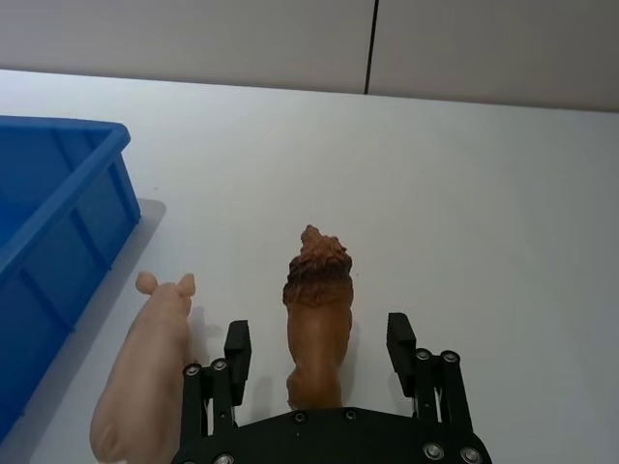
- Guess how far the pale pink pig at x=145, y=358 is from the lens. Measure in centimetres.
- That's 15.6 centimetres.
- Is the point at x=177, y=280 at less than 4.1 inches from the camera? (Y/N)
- N.
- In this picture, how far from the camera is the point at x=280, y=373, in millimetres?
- It's about 205 millimetres away.
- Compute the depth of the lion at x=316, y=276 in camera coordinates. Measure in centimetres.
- Its depth is about 17.3 centimetres.
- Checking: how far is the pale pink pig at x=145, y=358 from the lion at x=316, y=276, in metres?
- My estimate is 0.080 metres.
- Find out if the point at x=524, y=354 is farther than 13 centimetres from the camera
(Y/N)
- Y.
